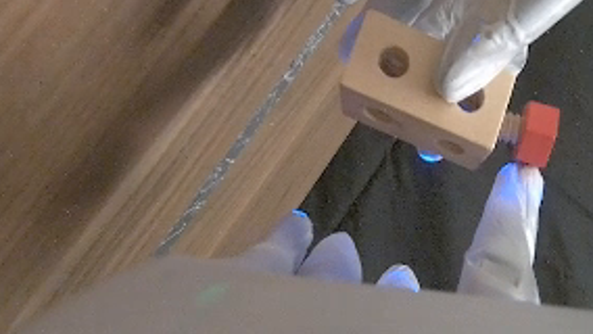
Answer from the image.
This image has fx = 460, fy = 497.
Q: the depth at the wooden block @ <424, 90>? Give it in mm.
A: Roughly 173 mm from the viewpoint.
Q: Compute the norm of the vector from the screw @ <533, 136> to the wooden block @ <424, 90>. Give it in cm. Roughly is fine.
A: ~4 cm
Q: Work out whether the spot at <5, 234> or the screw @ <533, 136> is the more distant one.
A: It would be the spot at <5, 234>.
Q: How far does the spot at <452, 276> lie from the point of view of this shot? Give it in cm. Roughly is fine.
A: 54 cm.
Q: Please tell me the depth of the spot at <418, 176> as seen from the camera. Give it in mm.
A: The depth is 572 mm.
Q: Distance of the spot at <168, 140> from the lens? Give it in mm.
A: The depth is 264 mm.
